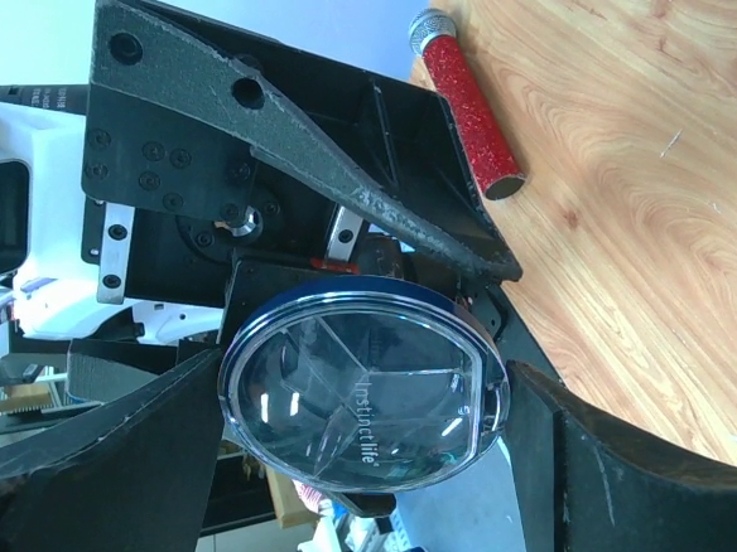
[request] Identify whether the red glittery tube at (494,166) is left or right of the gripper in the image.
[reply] Right.
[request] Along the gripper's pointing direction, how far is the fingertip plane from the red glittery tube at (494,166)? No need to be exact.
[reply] 33 centimeters.
